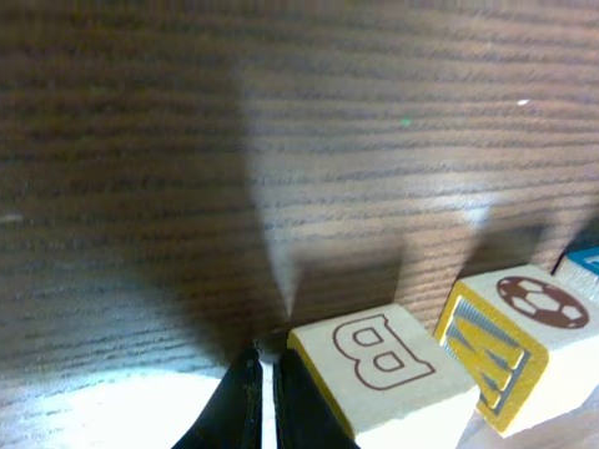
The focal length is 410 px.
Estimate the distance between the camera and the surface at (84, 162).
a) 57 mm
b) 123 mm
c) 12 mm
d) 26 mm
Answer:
a
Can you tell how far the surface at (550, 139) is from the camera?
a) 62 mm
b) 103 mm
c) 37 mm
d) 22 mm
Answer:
b
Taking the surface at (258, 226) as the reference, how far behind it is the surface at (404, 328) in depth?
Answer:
21 mm.
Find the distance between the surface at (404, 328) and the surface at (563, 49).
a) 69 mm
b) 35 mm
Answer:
a
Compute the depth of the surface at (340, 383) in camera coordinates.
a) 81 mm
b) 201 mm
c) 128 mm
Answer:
a
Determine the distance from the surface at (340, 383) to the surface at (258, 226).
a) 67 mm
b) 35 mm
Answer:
b
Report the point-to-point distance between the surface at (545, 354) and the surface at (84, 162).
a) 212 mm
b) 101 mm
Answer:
b
